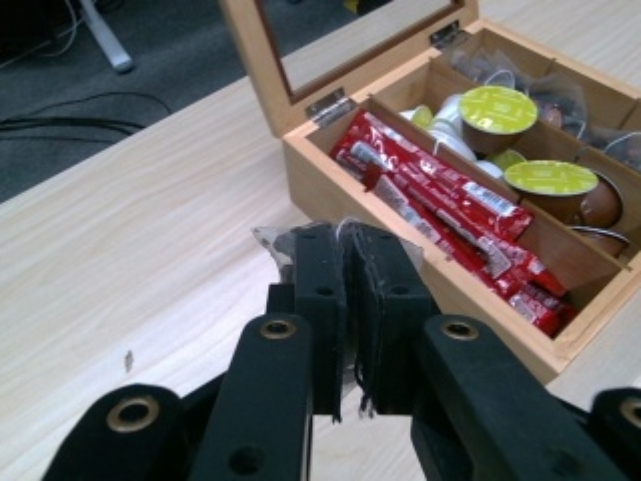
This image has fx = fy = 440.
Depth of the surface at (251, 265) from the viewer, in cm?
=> 34.8
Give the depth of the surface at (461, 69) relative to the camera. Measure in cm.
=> 38.0
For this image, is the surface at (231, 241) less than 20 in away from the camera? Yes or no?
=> yes
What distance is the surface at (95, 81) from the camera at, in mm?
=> 1542
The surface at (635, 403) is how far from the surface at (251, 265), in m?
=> 0.304
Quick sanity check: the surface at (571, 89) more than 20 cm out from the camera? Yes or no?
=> yes
